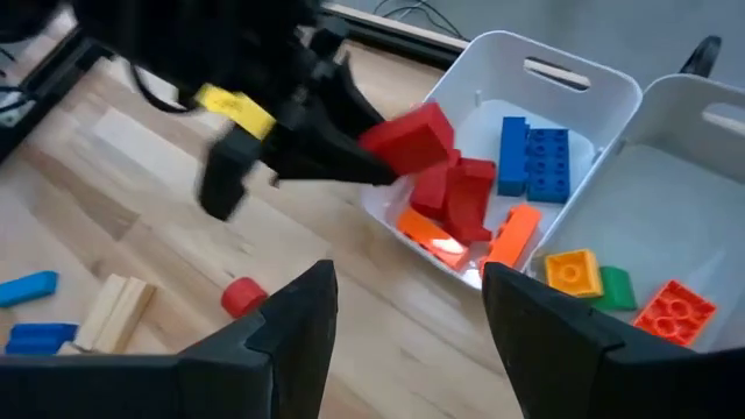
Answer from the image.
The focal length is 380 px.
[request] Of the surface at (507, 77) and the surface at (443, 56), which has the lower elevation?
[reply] the surface at (443, 56)
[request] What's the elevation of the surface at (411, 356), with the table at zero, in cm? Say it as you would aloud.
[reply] zero centimetres
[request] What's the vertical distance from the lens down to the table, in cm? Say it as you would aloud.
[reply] thirty-three centimetres
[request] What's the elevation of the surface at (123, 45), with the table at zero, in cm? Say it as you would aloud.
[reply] twenty-one centimetres
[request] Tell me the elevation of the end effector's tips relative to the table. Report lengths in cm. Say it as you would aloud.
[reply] twenty-three centimetres
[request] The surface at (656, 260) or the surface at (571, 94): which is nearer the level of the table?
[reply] the surface at (656, 260)
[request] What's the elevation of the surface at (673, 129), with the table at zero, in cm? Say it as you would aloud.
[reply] three centimetres
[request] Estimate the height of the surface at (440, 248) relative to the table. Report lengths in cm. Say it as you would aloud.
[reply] four centimetres
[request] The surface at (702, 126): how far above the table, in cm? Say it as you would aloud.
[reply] five centimetres
